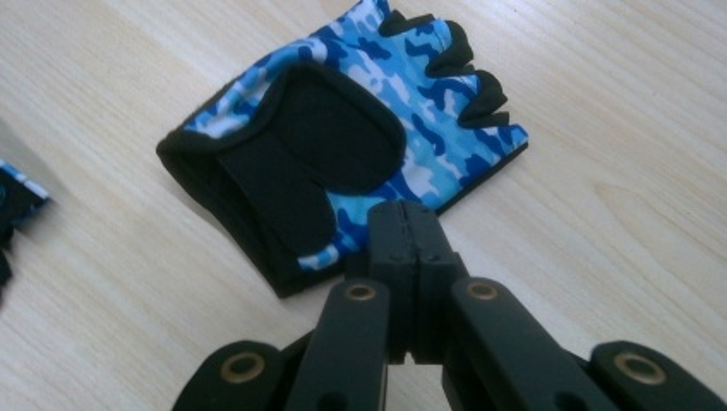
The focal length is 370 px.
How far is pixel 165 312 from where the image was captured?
0.410 feet

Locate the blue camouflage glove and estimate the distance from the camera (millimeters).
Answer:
(360, 146), 135 millimeters

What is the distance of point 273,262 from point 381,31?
102 millimetres

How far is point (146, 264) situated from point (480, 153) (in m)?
0.126

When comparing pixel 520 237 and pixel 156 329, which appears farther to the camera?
pixel 520 237

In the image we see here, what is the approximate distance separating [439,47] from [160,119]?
0.115 meters

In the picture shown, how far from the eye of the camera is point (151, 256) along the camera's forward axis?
12.9 cm

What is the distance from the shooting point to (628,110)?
16.5cm

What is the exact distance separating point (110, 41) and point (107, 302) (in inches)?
4.09

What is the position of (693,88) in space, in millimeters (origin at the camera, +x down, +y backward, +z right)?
(-55, -172, 154)

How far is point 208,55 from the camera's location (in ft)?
0.501

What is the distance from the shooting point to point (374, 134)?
13.7 cm

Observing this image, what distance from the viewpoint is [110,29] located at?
15.2 centimetres

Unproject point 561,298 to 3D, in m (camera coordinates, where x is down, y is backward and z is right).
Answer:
(0.035, -0.140, 0.075)

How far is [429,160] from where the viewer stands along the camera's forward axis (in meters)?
0.136

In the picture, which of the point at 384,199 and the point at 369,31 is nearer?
the point at 384,199

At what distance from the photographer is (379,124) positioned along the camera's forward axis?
0.137 metres
